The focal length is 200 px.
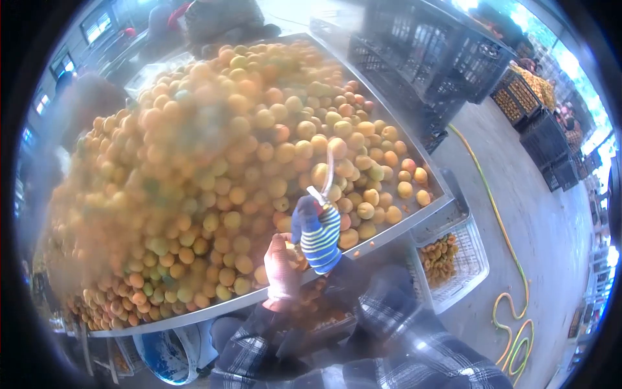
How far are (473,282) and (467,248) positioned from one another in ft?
0.55

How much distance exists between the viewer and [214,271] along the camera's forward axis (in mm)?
416

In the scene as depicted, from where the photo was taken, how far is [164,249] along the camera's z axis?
36.5 centimetres

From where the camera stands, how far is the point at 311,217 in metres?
0.28

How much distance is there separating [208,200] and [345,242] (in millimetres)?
341

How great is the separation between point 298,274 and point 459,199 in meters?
0.72

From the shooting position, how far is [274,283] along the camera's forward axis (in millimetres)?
328

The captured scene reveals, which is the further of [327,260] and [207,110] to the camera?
[207,110]

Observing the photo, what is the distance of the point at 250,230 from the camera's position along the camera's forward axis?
1.460 ft

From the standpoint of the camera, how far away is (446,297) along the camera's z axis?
0.59 metres

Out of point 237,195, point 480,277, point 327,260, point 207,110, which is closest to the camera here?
point 327,260

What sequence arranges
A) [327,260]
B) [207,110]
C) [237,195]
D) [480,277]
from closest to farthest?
1. [327,260]
2. [207,110]
3. [237,195]
4. [480,277]

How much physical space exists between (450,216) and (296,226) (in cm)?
66.9

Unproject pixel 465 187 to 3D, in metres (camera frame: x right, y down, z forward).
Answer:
(0.931, -0.090, 1.028)

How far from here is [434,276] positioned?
0.74 metres

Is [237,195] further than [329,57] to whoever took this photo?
No

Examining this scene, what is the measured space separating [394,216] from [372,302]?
23.9cm

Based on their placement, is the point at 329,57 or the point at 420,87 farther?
the point at 329,57

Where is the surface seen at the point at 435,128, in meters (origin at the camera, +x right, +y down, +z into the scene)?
(0.526, -0.332, 0.754)

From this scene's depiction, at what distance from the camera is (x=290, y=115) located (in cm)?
43.1

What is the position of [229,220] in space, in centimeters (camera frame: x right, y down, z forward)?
(-20.9, 4.4, 42.8)

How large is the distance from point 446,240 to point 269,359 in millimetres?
815

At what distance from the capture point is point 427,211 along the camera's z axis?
46.0 cm
